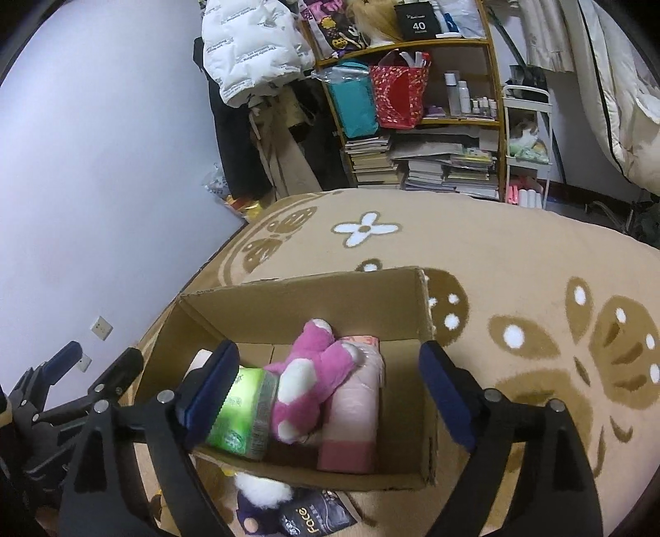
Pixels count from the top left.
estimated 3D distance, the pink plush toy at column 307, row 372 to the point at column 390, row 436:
9.5 cm.
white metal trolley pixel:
column 528, row 145
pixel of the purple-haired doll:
Not in frame.
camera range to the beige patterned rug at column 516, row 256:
27.5 cm.
